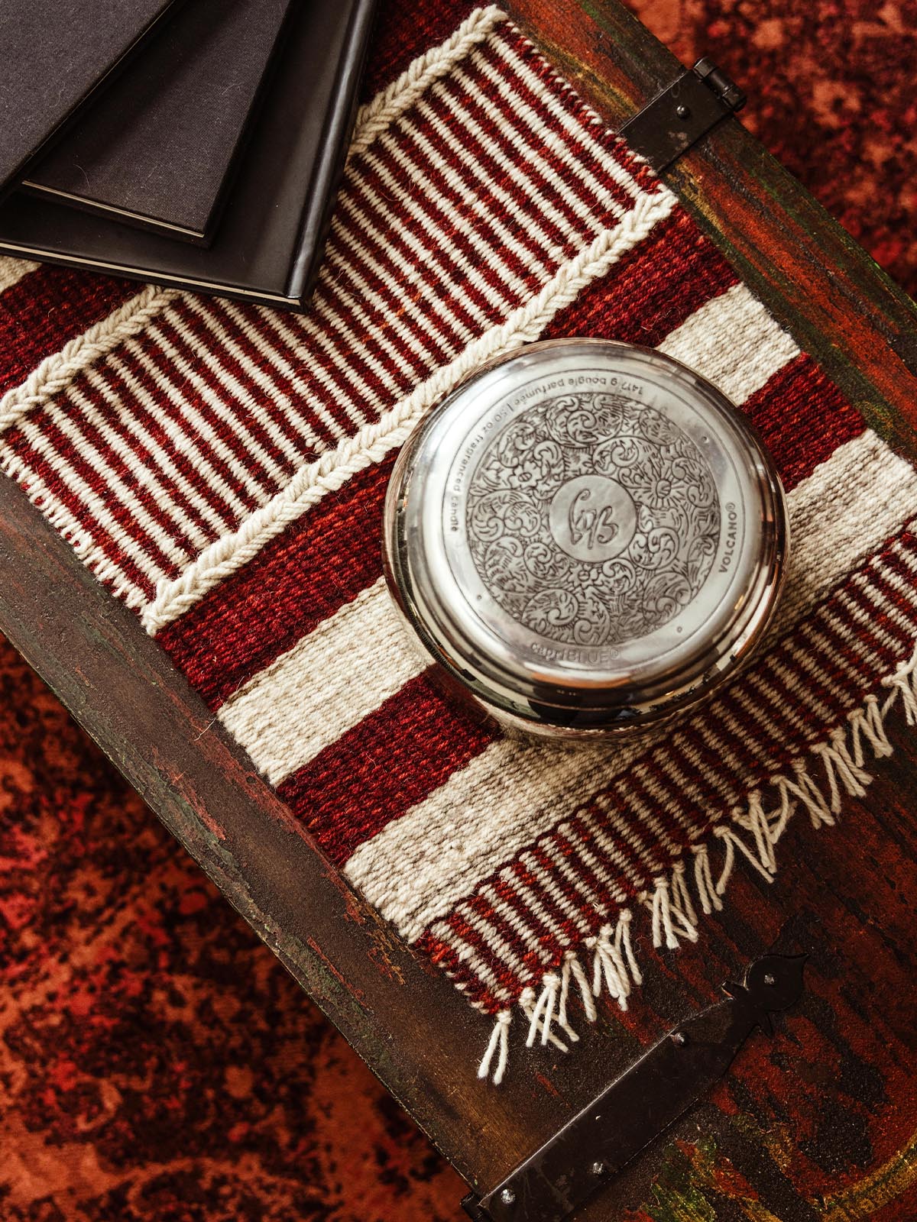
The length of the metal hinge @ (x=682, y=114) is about 1.4in.
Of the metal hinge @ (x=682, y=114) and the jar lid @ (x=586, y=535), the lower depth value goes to the jar lid.
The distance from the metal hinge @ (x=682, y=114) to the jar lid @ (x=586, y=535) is 5.5in.
